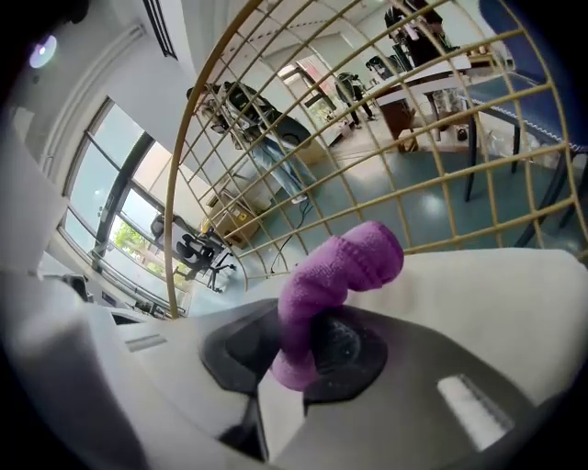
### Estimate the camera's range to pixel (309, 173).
131.3 centimetres, roughly.

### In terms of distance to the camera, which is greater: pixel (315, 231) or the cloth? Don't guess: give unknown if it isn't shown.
Probably pixel (315, 231).

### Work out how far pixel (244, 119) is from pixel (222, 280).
approx 186.0 centimetres

